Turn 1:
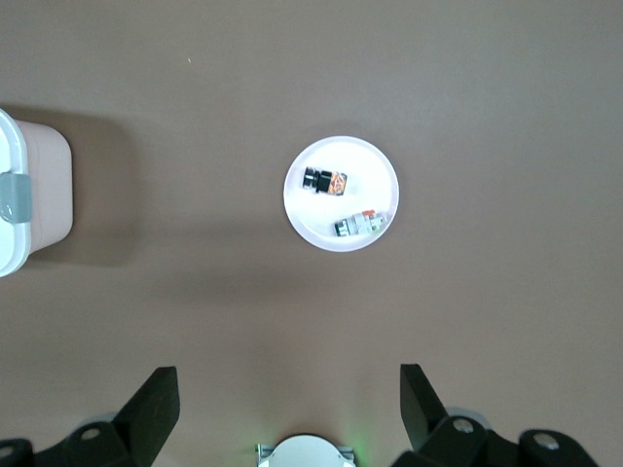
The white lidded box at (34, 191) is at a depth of 53.1 centimetres.
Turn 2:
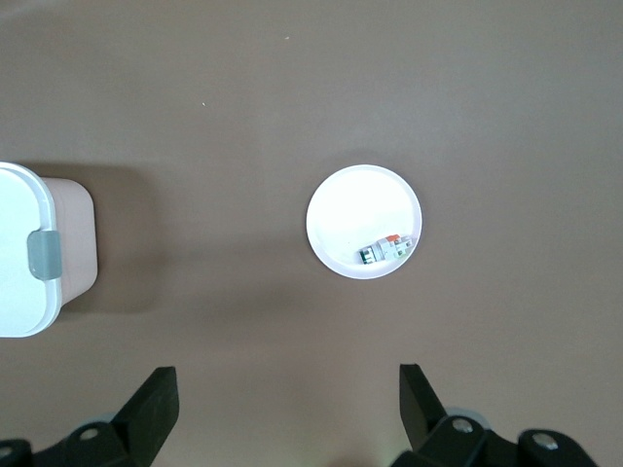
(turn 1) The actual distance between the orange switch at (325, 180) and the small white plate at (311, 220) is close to 7.1 centimetres.
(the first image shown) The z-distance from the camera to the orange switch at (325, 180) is 60.5 centimetres.
